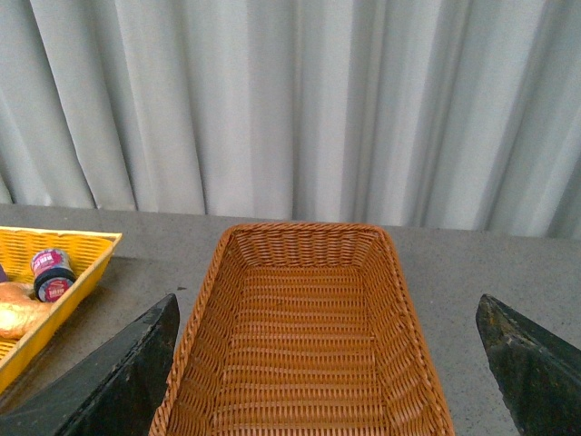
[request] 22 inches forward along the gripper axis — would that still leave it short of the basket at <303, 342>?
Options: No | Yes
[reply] No
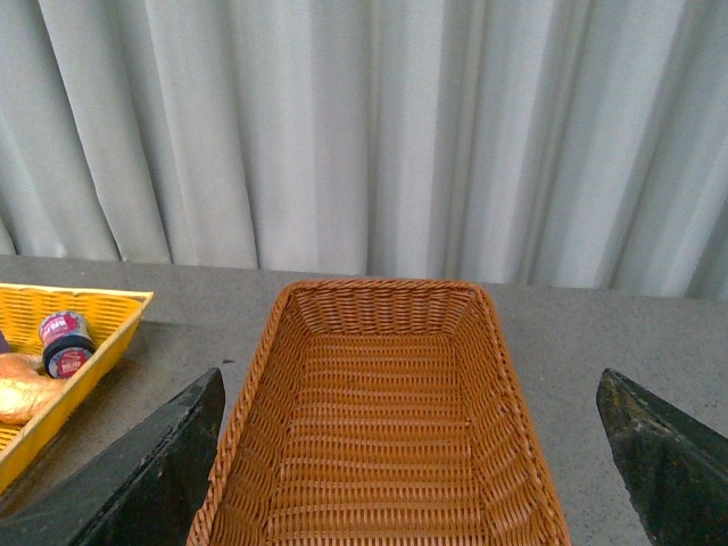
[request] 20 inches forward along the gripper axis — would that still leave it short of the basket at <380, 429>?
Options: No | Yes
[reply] No
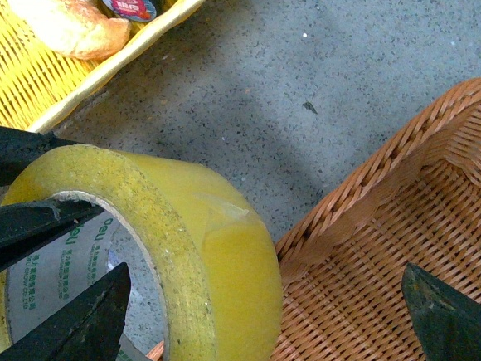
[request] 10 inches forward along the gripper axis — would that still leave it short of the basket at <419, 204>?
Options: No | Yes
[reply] No
